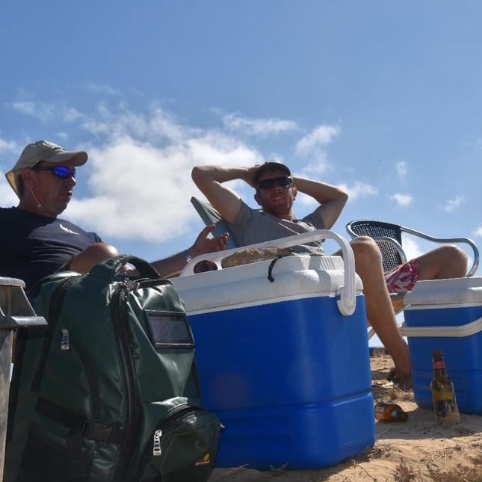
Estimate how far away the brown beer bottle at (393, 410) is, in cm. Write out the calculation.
Edge pixels: (374, 413), (407, 413)
True size: about 15.9 cm
Apparent size = 407 - 374 = 33 px
Focal length: about 670 px
Depth = focal length * true size / apparent size = 670 * 15.9 / 33 = 322.8 cm
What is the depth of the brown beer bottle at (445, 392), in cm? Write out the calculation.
Edge pixels: (434, 351), (450, 425)
True size: about 35.4 cm
Apparent size = sqrt((450 - 434)^2 + (425 - 351)^2) = 76 px
Depth = focal length * true size / apparent size = 670 * 35.4 / 76 = 312.1 cm
